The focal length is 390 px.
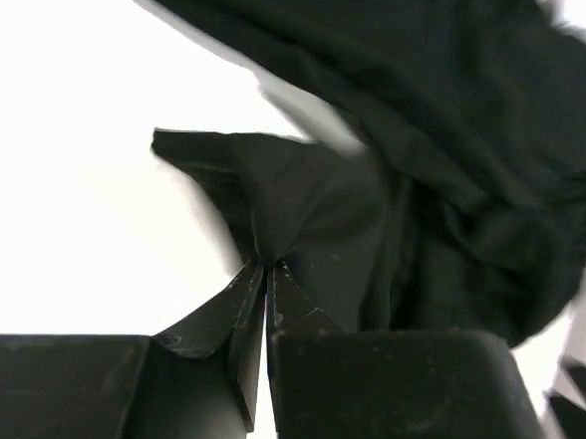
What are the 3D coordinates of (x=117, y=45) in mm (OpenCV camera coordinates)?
(-94, -93, 207)

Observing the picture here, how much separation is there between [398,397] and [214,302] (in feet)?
0.241

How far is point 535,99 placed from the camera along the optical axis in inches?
14.53

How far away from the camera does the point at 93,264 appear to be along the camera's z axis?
8.52 inches

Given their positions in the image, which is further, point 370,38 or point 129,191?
point 370,38

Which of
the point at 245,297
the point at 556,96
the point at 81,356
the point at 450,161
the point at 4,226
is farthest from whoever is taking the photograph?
the point at 556,96

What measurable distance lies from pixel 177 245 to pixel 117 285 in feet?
0.137

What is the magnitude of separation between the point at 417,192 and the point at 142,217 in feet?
0.697

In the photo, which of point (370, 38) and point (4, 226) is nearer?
point (4, 226)

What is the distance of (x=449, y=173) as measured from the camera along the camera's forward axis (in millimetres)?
307

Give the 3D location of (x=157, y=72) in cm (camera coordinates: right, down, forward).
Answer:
(-7.7, -8.4, 22.1)

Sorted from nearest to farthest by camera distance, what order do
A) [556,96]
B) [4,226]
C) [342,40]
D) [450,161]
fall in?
[4,226] → [342,40] → [450,161] → [556,96]

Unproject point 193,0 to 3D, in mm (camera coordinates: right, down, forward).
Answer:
(-58, -128, 226)

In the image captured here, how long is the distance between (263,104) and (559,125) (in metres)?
0.311

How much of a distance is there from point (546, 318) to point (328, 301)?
21.5 centimetres

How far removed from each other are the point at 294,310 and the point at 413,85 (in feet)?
0.811

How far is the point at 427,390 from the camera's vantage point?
0.103 ft

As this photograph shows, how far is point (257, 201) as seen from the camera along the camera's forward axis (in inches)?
9.01

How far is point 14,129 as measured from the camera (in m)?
0.188

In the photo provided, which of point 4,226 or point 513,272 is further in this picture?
point 513,272

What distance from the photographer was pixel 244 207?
25.4 centimetres

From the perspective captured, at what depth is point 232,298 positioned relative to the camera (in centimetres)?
10.1

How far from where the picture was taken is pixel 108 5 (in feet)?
0.665
